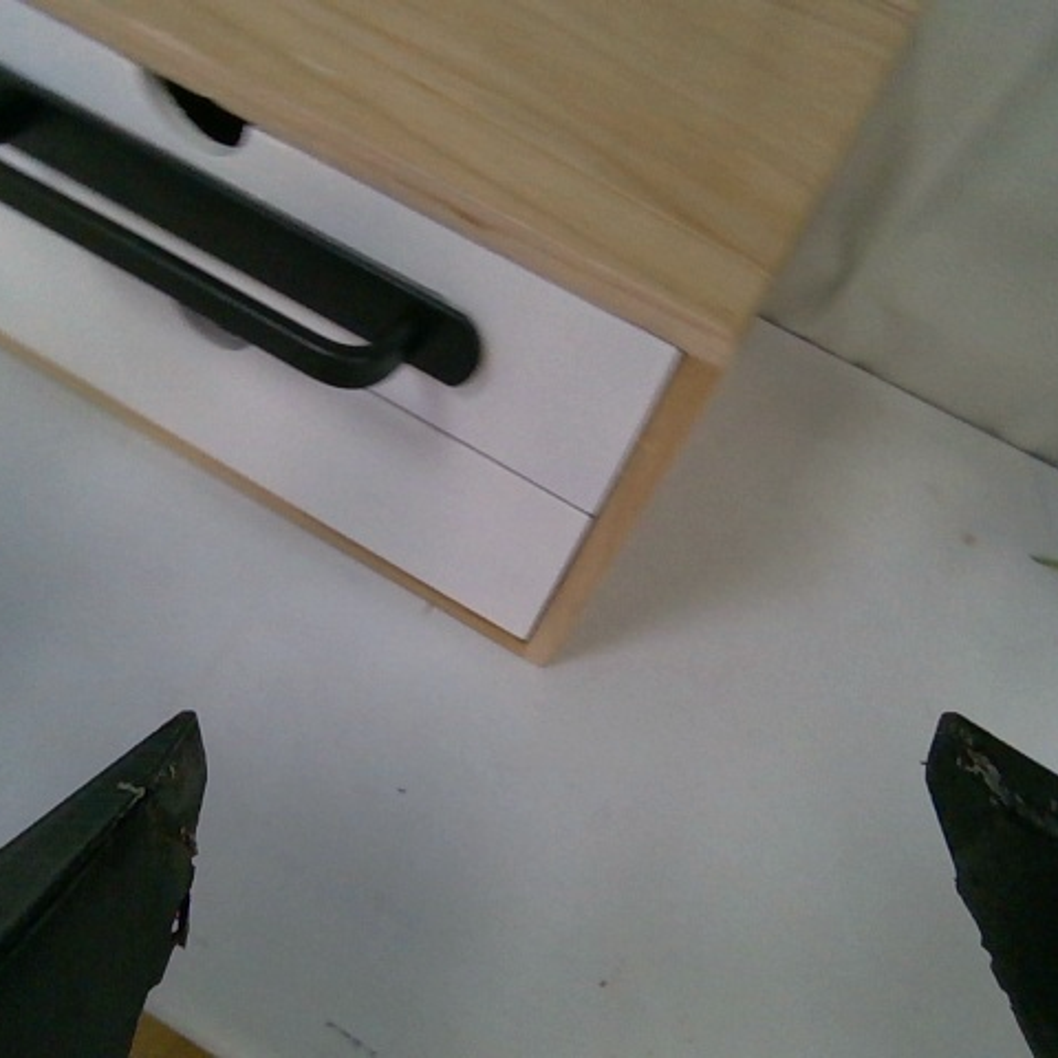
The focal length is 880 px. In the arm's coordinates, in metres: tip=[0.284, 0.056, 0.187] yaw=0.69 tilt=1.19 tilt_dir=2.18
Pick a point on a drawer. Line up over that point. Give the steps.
Drawer: at (545, 386)
Spot straight below the gripper: (356, 1051)
Offset right in the picture ≈ 0.028 m
Offset up in the picture ≈ 0.155 m
Picture right, in the arm's axes = (cos(yaw), sin(yaw)) = (cos(0.69), sin(0.69)) = (0.771, 0.637)
Picture up, in the arm's axes = (-sin(yaw), cos(yaw)) = (-0.637, 0.771)
Move = offset right · picture right + offset up · picture up = 0.028 · (0.771, 0.637) + 0.155 · (-0.637, 0.771) = (-0.077, 0.137) m
New position = tip + move = (0.284, 0.056) + (-0.077, 0.137) = (0.207, 0.193) m
Length of the move = √((-0.077)² + 0.137²) = 0.157 m
Lined up before moving (within 0.02 m)? 0.157 ≥ 0.02, so no
